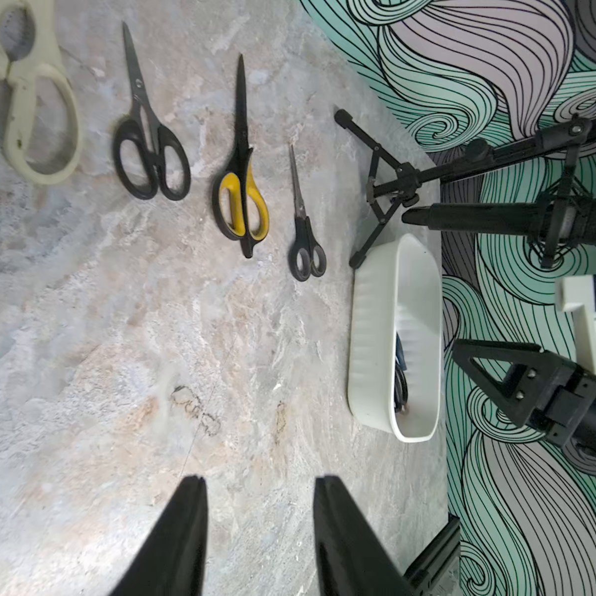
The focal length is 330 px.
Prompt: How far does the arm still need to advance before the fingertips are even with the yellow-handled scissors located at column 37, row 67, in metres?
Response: 0.164 m

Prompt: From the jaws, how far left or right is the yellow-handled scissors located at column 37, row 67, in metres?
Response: Left 0.127 m

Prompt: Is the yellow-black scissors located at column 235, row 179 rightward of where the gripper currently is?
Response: No

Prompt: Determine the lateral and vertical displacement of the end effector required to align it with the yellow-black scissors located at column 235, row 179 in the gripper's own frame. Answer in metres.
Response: Left 0.022 m, up 0.047 m

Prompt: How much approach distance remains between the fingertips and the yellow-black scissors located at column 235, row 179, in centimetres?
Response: 24.7 cm

